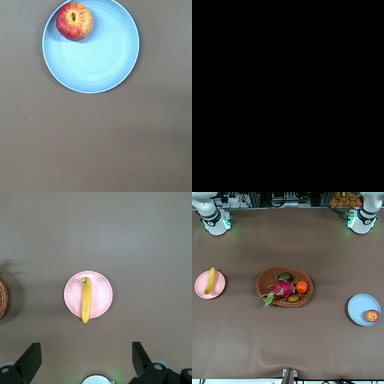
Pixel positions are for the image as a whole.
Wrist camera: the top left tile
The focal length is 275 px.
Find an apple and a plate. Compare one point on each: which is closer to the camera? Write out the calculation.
Apple: pixel (73, 20), depth ≈ 52.0 cm
Plate: pixel (103, 54), depth ≈ 58.5 cm
Comparison: 52.0 < 58.5
Answer: apple
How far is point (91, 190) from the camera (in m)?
0.658
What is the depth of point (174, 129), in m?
0.623
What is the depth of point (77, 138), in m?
0.631
